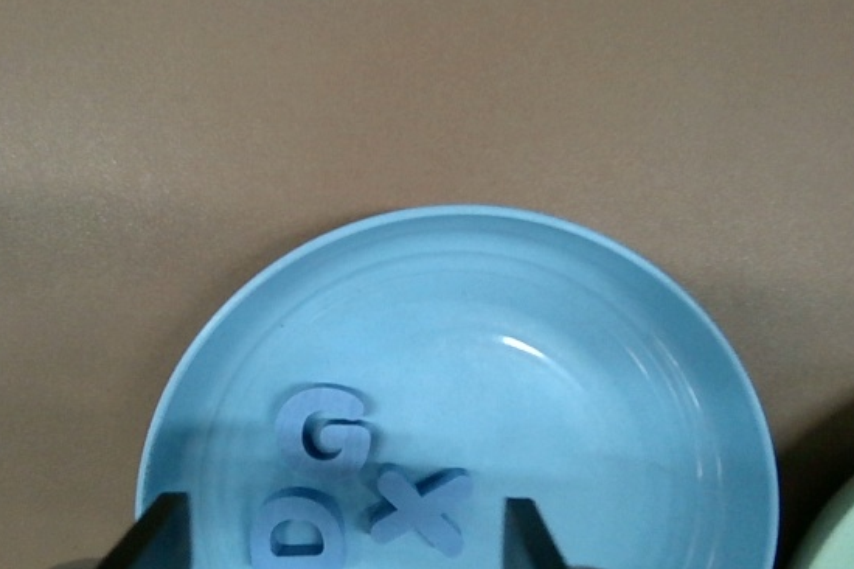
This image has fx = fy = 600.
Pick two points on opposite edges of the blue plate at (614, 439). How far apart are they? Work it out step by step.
Actual span ≈ 18.6 cm
Edge pixels: (136, 496), (748, 382)
Span in the image = sqrt((748 - 136)^2 + (496 - 382)^2) = 623 px
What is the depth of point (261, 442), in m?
0.20
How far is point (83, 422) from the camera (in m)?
0.20
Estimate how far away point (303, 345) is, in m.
0.20
